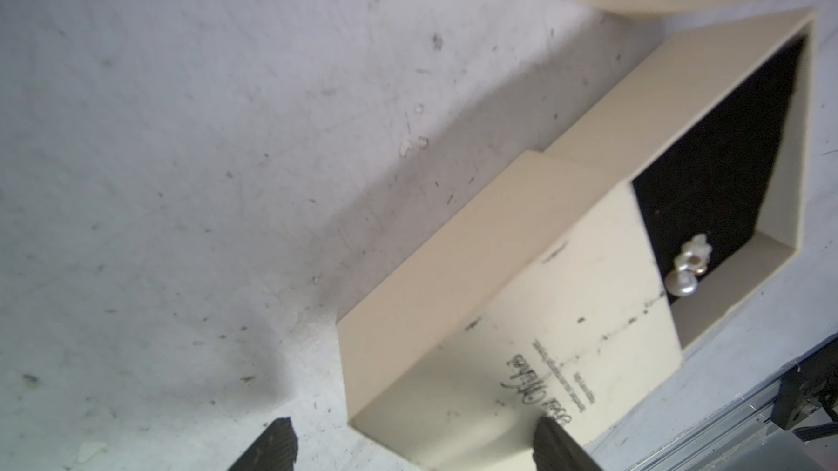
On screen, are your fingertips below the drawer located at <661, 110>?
Yes.

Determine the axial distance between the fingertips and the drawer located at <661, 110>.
0.7 inches more.

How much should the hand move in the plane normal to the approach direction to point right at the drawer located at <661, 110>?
The gripper should go 2.4 inches right and 3.3 inches up.

